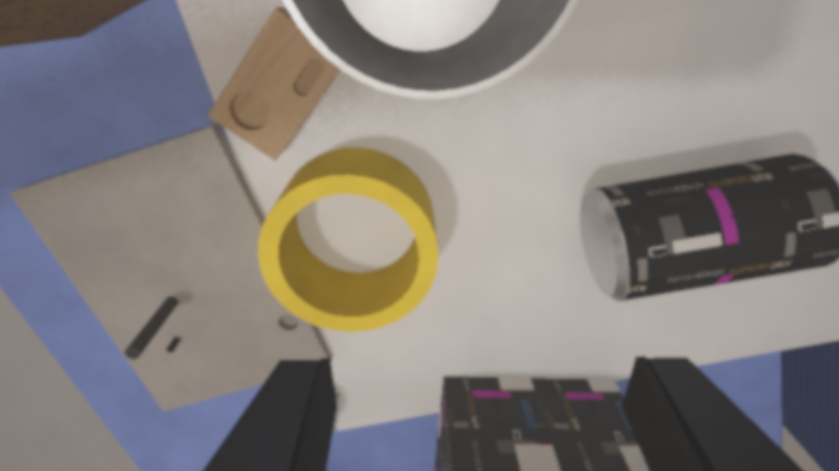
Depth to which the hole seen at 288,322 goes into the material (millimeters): 6
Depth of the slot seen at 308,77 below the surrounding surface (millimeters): 7
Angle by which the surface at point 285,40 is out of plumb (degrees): 90
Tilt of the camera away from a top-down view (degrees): 28
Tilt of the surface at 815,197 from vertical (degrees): 49
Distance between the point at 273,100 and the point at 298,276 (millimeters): 102
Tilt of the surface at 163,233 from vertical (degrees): 90
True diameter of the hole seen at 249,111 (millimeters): 21
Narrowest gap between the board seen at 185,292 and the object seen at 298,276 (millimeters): 6
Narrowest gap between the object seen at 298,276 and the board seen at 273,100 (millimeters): 14
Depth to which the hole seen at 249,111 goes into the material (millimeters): 7
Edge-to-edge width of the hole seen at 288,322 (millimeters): 13
